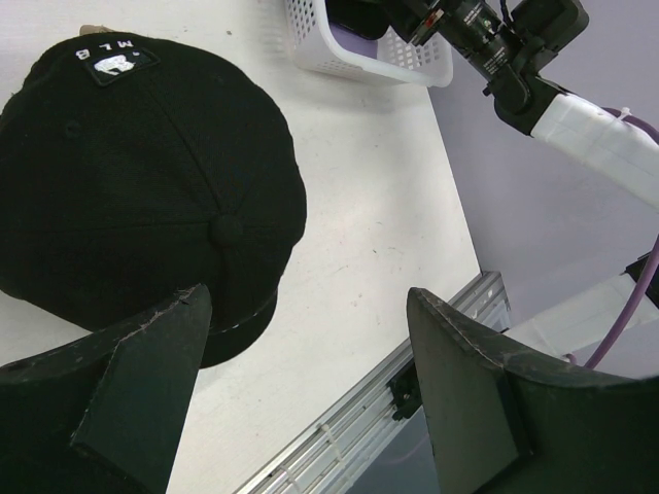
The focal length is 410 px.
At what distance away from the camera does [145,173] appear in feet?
0.60

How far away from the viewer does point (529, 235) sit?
77.2cm

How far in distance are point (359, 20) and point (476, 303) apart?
0.54 m

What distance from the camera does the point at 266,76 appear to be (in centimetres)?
51.4

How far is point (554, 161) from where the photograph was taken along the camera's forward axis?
2.277ft

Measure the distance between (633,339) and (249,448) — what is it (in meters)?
0.68

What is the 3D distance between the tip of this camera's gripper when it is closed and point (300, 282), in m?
0.37

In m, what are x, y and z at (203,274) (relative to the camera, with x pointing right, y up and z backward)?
(-0.060, -0.012, -0.203)

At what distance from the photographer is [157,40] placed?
8.10 inches

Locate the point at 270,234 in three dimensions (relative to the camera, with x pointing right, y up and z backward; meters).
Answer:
(-0.027, 0.009, -0.216)

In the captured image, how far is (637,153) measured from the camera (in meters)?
0.41

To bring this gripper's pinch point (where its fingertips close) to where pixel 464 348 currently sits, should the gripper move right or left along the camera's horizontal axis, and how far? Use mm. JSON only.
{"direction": "right", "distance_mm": 37}

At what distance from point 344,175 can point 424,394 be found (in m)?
0.49

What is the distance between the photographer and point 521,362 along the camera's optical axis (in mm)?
78

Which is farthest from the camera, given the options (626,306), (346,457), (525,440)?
(346,457)

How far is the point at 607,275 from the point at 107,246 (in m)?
0.80

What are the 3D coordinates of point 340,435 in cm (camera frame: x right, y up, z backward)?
(2.5, -24.9, -54.1)

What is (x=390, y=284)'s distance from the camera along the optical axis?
2.080 feet

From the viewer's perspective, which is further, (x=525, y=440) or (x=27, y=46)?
(x=27, y=46)

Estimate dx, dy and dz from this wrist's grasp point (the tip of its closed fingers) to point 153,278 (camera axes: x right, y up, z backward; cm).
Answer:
(-7.5, 0.4, -4.4)

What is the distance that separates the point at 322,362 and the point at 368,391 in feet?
0.32

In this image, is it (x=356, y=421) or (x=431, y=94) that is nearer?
(x=356, y=421)

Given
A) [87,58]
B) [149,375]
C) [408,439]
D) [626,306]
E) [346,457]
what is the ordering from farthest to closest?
[408,439] > [346,457] > [626,306] > [87,58] > [149,375]

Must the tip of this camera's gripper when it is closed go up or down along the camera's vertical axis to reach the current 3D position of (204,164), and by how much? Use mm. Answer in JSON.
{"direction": "up", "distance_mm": 58}

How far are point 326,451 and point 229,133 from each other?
0.46 meters

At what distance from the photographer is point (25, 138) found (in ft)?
0.56

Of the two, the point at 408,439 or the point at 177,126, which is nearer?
the point at 177,126
